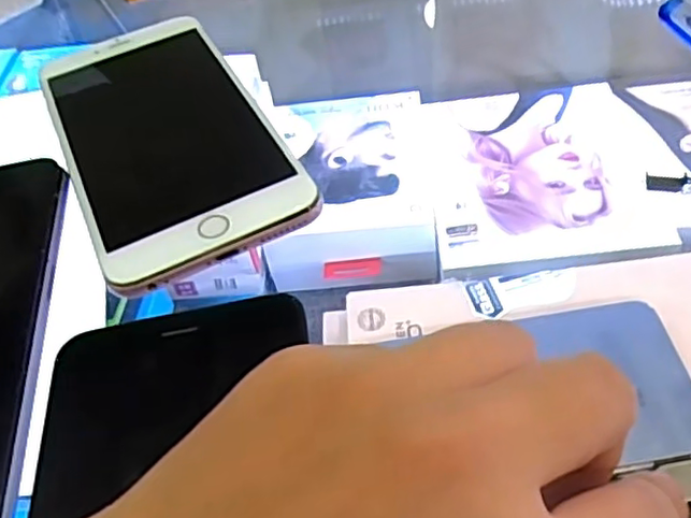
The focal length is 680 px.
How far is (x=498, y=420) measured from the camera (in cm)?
10.5

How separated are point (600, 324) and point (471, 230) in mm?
135

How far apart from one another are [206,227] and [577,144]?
0.430 meters

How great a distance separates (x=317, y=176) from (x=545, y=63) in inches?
10.39

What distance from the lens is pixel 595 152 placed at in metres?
0.563

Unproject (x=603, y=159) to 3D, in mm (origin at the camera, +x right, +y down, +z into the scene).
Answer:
(214, -82, 556)

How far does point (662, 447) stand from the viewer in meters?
0.367

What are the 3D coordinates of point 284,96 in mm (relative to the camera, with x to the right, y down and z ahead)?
(-58, -156, 656)

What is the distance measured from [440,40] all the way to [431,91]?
0.080 m

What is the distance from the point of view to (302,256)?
55.0cm

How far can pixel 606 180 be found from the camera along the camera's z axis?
1.778 feet

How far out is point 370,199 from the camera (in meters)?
0.543

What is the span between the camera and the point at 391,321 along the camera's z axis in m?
0.452

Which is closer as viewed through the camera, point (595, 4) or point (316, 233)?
point (316, 233)

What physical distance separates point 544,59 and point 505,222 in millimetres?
224

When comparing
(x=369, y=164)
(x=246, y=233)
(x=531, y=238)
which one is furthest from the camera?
(x=369, y=164)

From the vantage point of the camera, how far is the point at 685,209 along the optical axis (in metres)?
0.508

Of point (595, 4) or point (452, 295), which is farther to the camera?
point (595, 4)

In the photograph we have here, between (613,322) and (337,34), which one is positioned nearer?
(613,322)

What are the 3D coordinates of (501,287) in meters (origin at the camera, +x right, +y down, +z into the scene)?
(0.106, 0.019, 0.457)

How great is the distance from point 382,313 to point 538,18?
0.423 metres

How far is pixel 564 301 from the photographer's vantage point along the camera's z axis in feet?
1.455

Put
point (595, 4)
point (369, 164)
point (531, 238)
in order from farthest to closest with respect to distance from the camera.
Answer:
point (595, 4) > point (369, 164) > point (531, 238)
